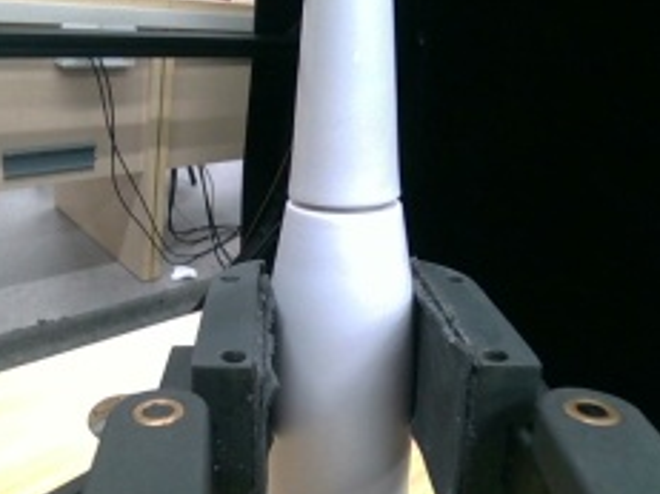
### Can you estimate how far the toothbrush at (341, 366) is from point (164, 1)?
1.43 m

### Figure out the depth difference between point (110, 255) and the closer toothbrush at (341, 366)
1.64 m

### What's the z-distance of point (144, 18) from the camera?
1.32 m

